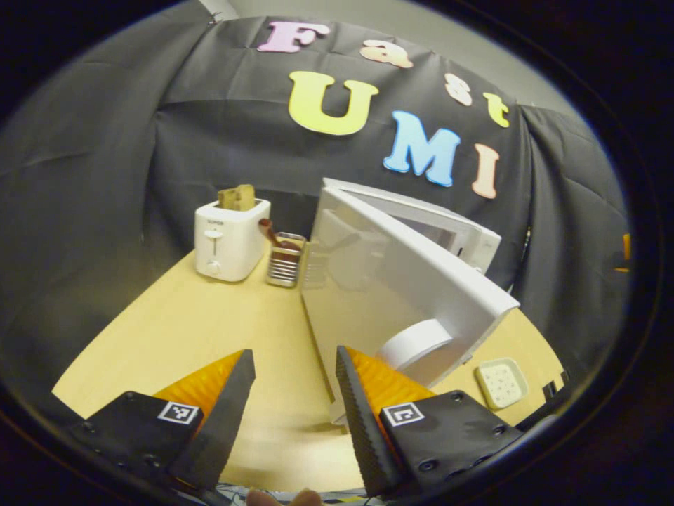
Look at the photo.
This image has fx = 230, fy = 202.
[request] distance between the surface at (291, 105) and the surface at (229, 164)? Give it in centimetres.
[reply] 35 cm.
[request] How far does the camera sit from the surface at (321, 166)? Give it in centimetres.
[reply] 79 cm.
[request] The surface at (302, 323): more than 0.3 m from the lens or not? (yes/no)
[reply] Yes.
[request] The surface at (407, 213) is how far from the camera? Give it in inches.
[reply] 17 in.
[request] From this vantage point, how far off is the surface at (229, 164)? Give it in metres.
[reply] 0.68 m.
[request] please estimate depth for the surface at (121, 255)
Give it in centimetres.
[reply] 50 cm.
